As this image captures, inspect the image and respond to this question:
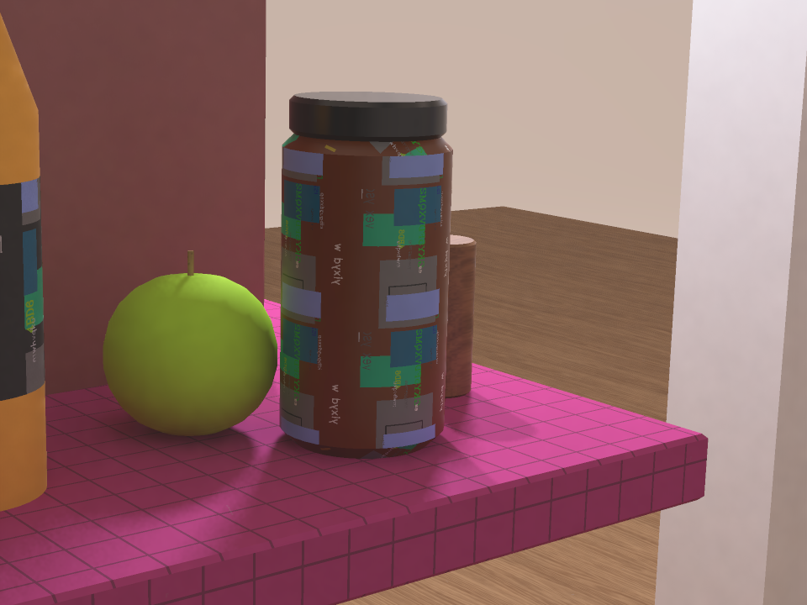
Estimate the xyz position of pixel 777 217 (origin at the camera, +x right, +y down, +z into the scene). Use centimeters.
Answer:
(48.7, -11.1, 194.9)

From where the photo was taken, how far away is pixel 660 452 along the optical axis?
0.624 meters

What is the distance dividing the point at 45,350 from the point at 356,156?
0.194 metres

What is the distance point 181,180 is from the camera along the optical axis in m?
0.705

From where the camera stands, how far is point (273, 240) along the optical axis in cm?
595.8

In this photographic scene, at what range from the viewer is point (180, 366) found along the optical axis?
23.07 inches

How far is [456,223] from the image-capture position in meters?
6.540

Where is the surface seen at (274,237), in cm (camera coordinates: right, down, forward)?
(-52.0, -26.3, 603.9)

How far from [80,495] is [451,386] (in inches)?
7.92

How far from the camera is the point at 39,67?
647mm

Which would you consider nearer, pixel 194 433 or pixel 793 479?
pixel 194 433

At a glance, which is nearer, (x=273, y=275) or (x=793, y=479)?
(x=793, y=479)

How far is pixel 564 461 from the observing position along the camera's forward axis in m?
0.599

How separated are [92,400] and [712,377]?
4.938 feet

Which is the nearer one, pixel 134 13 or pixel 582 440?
pixel 582 440

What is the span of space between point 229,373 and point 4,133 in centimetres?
13.9

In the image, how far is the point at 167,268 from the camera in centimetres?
70.9
